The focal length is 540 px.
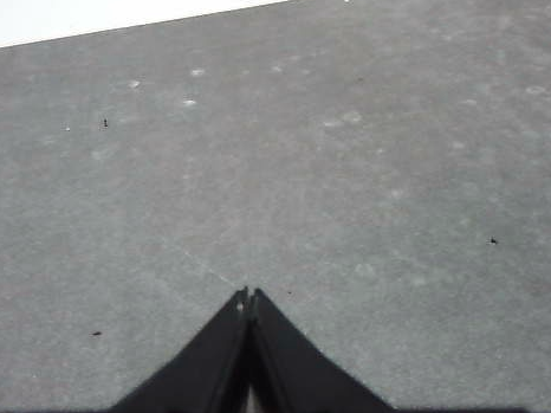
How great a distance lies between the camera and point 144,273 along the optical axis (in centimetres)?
30.5

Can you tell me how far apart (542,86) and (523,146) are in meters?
0.103

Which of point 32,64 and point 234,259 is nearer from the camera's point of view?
point 234,259

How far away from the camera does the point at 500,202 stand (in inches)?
13.16

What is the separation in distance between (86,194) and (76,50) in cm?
33.7

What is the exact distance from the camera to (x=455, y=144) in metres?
0.393

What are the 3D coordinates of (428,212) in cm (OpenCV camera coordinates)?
(9.3, 0.4, 33.2)

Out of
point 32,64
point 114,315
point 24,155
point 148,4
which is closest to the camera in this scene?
point 114,315

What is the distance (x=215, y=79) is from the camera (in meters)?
0.530

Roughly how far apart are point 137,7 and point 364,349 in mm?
591

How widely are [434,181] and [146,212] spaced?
0.192 metres

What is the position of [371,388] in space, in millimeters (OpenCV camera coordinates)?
(41, 78, 235)

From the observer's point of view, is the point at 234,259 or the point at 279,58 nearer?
the point at 234,259

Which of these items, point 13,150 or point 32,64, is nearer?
point 13,150

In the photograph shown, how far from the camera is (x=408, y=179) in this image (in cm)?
36.3

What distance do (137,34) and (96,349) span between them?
0.502 m

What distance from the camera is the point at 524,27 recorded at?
57.0 centimetres

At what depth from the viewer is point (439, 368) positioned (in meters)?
0.241

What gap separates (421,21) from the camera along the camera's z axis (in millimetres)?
612

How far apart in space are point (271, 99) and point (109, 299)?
10.05 inches

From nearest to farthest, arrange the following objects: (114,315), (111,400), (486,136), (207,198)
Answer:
(111,400) → (114,315) → (207,198) → (486,136)

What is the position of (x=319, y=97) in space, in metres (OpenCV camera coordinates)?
(0.039, -0.097, 0.477)

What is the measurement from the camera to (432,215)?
0.329 metres
